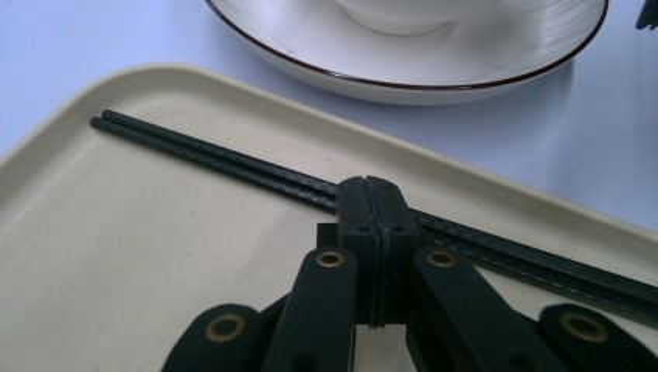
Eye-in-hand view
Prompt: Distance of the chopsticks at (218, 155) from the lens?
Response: 12.0 centimetres.

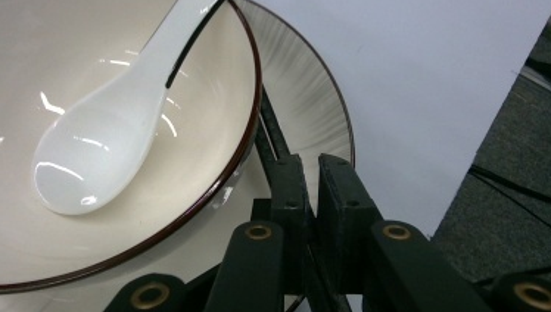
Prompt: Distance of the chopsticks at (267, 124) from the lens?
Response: 14.2 centimetres.

